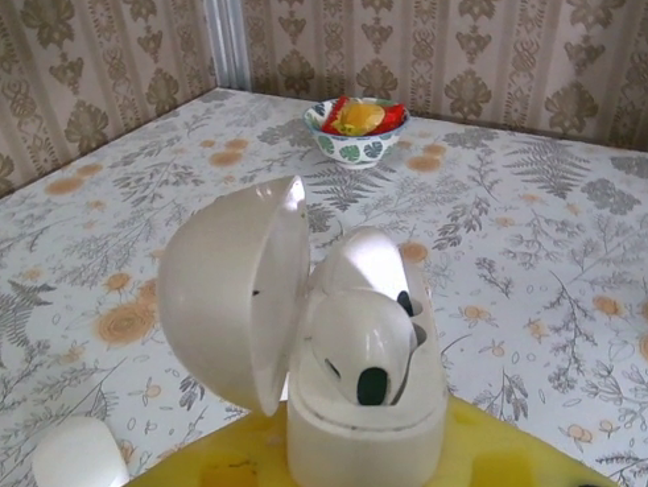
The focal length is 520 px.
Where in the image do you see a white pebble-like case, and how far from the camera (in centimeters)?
(77,466), 27.9 centimeters

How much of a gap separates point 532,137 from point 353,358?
0.655 m

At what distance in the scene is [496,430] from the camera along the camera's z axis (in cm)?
7.2

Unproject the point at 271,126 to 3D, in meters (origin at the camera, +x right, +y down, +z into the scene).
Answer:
(-0.072, -0.162, 0.713)

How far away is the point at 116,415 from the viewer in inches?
13.19

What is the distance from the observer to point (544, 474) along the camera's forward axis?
0.062m

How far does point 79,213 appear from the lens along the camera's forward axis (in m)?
0.547

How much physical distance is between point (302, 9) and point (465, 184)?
1.333ft

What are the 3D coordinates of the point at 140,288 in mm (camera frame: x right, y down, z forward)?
(-153, 38, 440)

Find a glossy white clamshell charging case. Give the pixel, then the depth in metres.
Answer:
(364, 433), 0.056 metres

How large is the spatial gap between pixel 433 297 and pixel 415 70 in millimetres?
447

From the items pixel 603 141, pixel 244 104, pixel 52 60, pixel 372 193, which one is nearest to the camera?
pixel 372 193

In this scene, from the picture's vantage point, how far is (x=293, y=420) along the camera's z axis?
61 mm

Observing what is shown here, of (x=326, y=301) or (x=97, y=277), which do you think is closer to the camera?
(x=326, y=301)

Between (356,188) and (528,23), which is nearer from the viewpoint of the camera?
(356,188)

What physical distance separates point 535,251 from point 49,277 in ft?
1.404

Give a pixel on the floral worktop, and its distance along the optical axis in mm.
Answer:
(562, 268), 428 mm

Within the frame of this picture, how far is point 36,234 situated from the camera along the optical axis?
0.517m

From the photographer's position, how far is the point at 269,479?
2.55 inches

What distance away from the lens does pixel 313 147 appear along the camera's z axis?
65.0 cm
